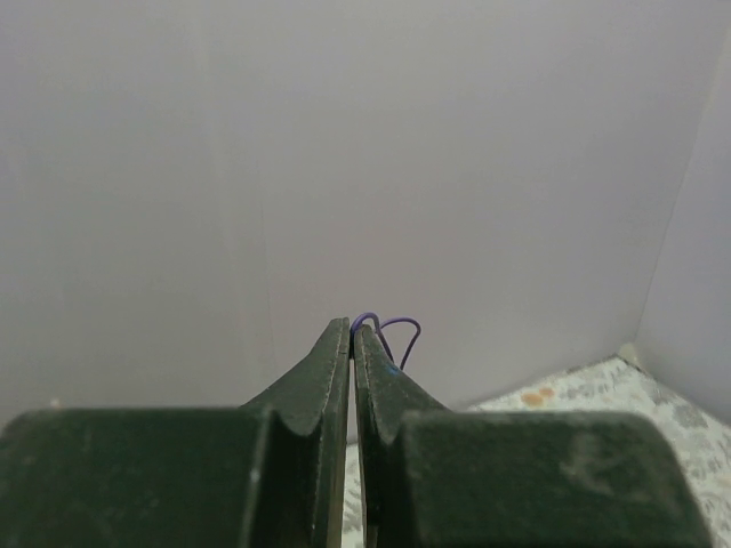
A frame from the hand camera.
I need to know: is the spot at [580, 162] over 100 centimetres from the camera?

No

Report the depth value at the spot at [89, 184]. Measure in cm.

44.6 centimetres

Find the distance between the spot at [687, 448] and the camera. Measure in cm.

71.7 centimetres

Work out how far the spot at [244, 448] is from the camera's viewpoint. Measure in cm.

3.2 centimetres

What is the direct line distance between the spot at [54, 388] and the spot at [244, 448] in cm?

61.5 centimetres

Give an estimate of the distance between the spot at [687, 448] and the spot at [89, 184]. Measure in cm.

92.6 centimetres

What's the depth of the spot at [633, 375] in this frame in cm?

88.7 centimetres

